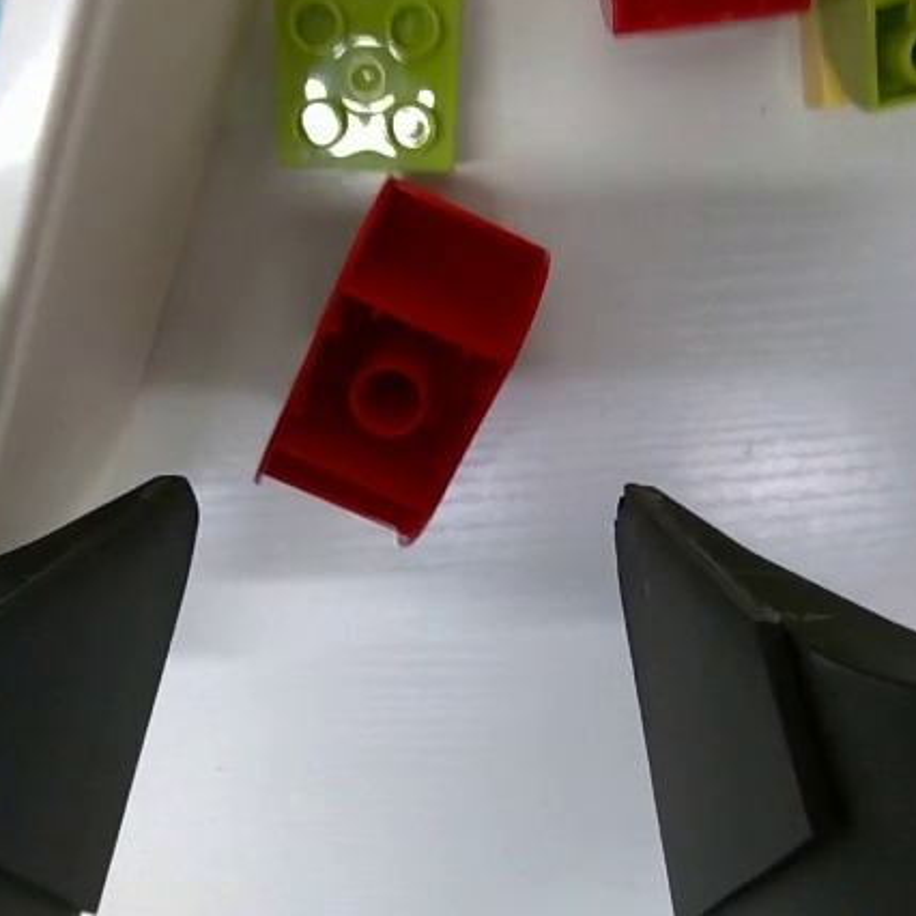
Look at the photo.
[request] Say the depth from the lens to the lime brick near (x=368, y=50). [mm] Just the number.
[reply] 145
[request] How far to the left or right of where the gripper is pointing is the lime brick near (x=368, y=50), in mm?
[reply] 5 left
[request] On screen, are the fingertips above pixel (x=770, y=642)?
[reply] yes
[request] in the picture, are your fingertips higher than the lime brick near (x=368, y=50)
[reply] no
